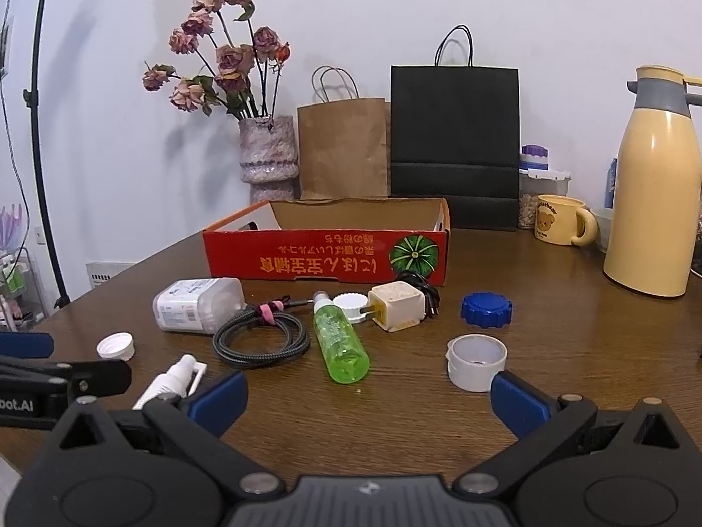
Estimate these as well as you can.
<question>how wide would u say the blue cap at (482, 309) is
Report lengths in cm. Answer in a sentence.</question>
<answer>The estimated width of the blue cap at (482, 309) is 5.3 centimeters.</answer>
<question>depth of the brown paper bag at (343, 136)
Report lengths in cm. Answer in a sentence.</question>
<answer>The z-distance from the camera to the brown paper bag at (343, 136) is 75.4 centimeters.</answer>
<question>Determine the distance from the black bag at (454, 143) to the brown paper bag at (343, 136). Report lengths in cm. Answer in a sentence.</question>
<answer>The direct distance between the black bag at (454, 143) and the brown paper bag at (343, 136) works out to 24.1 centimeters.</answer>
